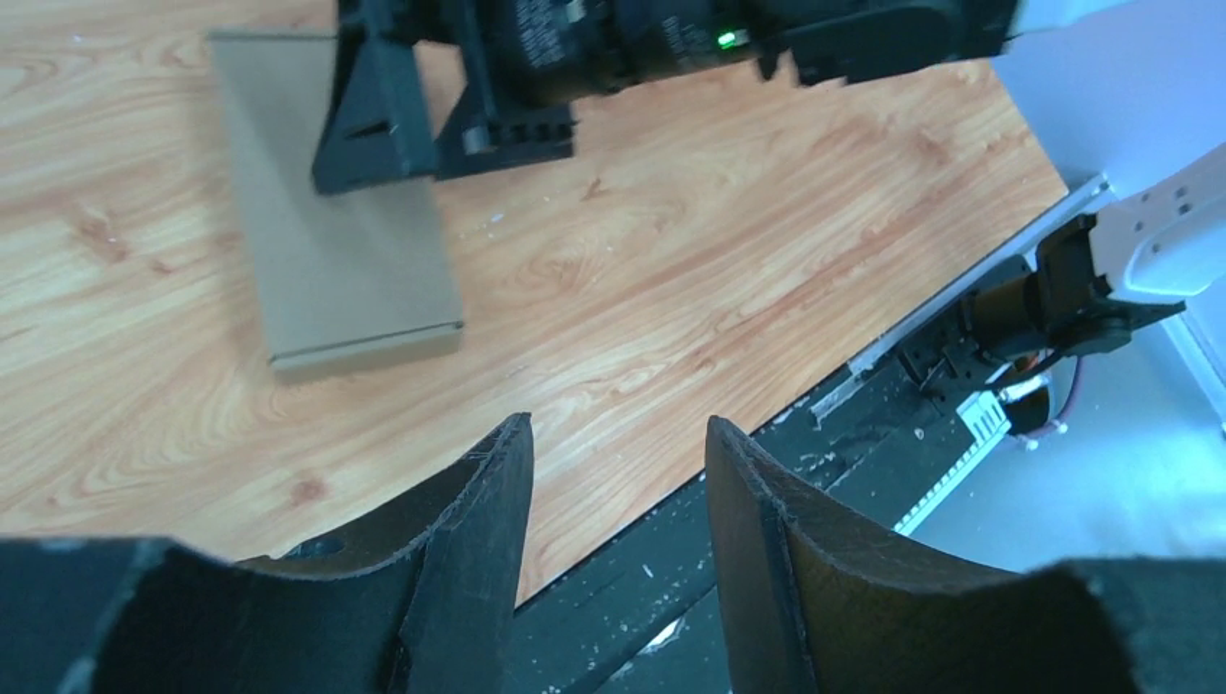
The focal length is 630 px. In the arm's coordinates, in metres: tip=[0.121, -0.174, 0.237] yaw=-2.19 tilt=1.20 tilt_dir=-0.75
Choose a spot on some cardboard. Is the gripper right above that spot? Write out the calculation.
Cardboard: at (354, 282)
Spot straight below the gripper: (478, 490)
Error right in the image ≈ -0.077 m
Error up in the image ≈ 0.096 m
Image right, in the arm's axes = (cos(yaw), sin(yaw)) = (cos(-2.19), sin(-2.19)) = (-0.580, -0.814)
Image up, in the arm's axes = (-sin(yaw), cos(yaw)) = (0.814, -0.580)
Move = error right · image right + error up · image up = -0.077 · (-0.580, -0.814) + 0.096 · (0.814, -0.580) = (0.123, 0.007) m
New position = tip + move = (0.121, -0.174) + (0.123, 0.007) = (0.244, -0.167) m
Length of the move = √(0.123² + 0.007²) = 0.123 m
Lined up (within 0.02 m)? 0.123 ≥ 0.02, so no
